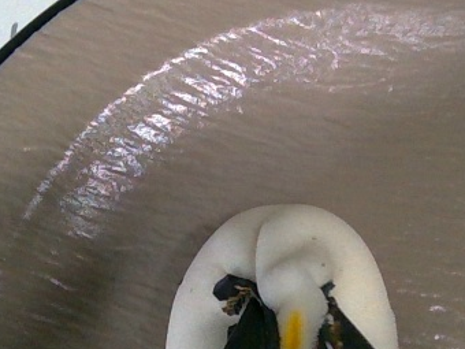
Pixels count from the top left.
sideways alignment to the plate located at [431, 69]: right: 0.040 m
the plate located at [431, 69] vertical displacement from end effector boresight, wrist camera: up: 0.030 m
the plate located at [431, 69] distance from lens: 0.135 m
